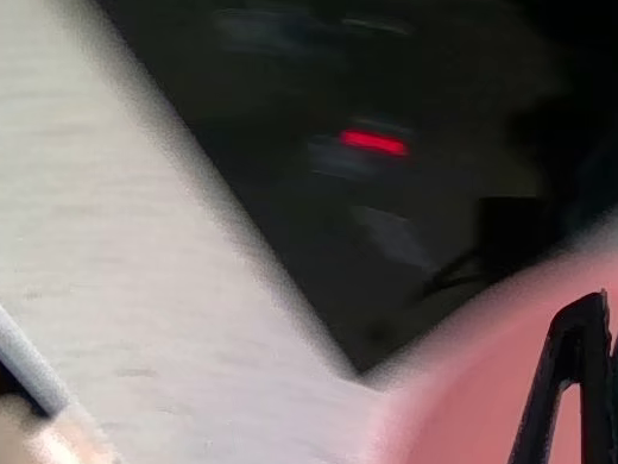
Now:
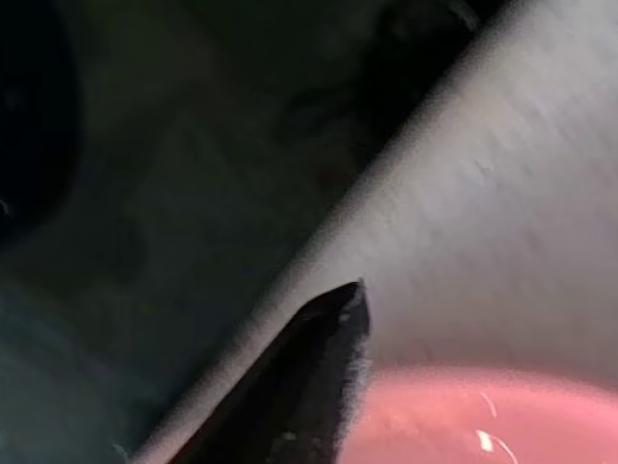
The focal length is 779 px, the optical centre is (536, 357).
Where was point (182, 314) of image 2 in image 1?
[554, 210]
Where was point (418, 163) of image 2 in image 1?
out of view
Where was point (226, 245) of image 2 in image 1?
[604, 171]
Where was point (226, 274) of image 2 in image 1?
[595, 190]
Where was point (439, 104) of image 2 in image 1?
out of view
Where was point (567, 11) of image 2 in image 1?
out of view
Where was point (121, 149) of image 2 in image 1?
[572, 95]
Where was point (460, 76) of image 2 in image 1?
out of view
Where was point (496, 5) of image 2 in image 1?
out of view
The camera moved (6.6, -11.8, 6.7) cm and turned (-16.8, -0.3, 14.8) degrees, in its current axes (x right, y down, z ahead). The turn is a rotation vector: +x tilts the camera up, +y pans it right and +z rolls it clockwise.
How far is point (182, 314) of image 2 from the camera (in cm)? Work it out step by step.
Match in image 1: (554, 210)
Lens distortion: small
With the camera's turn undone = (554, 210) rotated by (16.8, 0.3, -14.8) degrees = (486, -46)
Shift in y = -46 - 314 = -360 px
Pixels from centre = -46 - 357 = -403 px
Depth = (focal length × move down - pixels from centre × move ahead) / shift = (779 × (-11.8) - (-403) × 6.7) / (-360) = (-9192.2 - (-2700.1)) / (-360) = -6492.1 / (-360) = 18.0 cm
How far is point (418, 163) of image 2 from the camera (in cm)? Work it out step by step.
Match in image 1: out of view, so can't triangulate
Depth ≈ 16.2 cm
